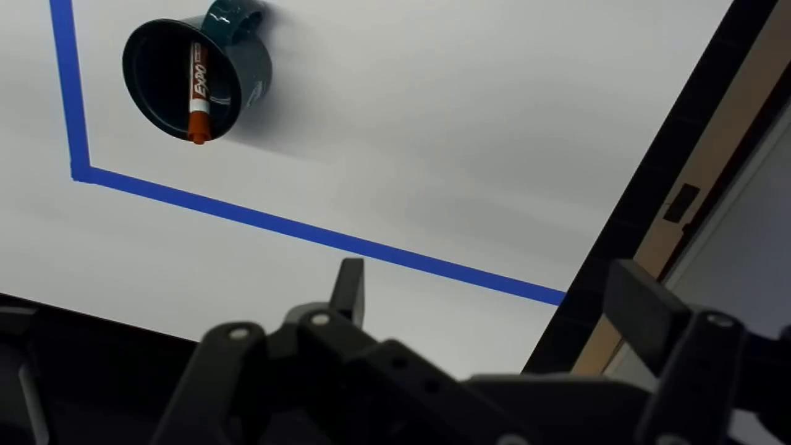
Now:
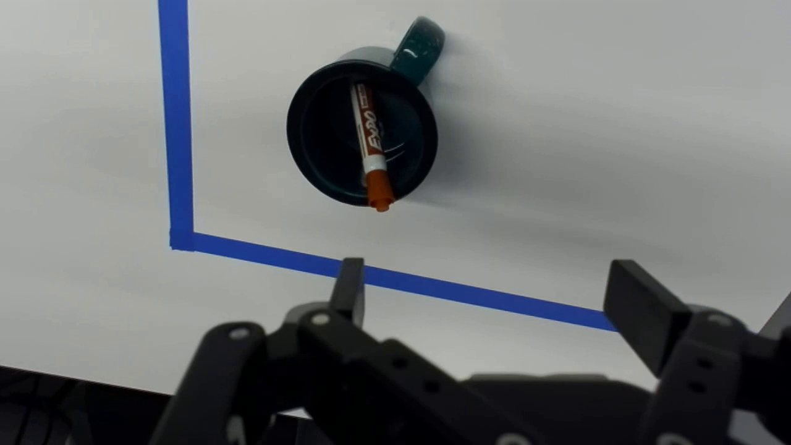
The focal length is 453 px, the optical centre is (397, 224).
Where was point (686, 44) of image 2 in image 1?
[468, 28]
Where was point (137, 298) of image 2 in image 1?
[48, 223]
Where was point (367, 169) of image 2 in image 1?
[190, 110]
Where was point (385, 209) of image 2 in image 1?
[201, 143]
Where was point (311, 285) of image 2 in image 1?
[191, 220]
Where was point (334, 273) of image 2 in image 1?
[208, 210]
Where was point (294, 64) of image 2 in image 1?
hidden
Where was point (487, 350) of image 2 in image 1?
hidden
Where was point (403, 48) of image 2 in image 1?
[209, 12]
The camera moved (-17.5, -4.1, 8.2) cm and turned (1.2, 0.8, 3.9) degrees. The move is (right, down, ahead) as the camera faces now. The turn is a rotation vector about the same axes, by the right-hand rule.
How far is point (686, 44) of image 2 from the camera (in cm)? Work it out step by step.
Same point in image 1: (468, 28)
Lens distortion: small
Without the rotation = (468, 28) rotated by (-1.2, -0.8, -3.9) degrees = (448, 35)
Parallax in x = 448 − 686 = -238 px
Pixels from centre = 448 − 397 = 51 px
Depth = (focal length × move right − pixels from centre × move ahead) ÷ parallax = (453 × (-17.5) − 51 × 8.2) ÷ (-238) = (-7927.5 − 418.2) ÷ (-238) = -8345.7 ÷ (-238) = 35.1 cm
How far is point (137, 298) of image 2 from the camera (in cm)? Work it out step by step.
Same point in image 1: (48, 223)
Lens distortion: small
Without the rotation = (48, 223) rotated by (-1.2, -0.8, -3.9) degrees = (39, 257)
Parallax in x = 39 − 137 = -98 px
Pixels from centre = 39 − 397 = -358 px
Depth = (focal length × move right − pixels from centre × move ahead) ÷ parallax = (453 × (-17.5) − (-358) × 8.2) ÷ (-98) = (-7927.5 − (-2935.6)) ÷ (-98) = -4991.9 ÷ (-98) = 50.9 cm
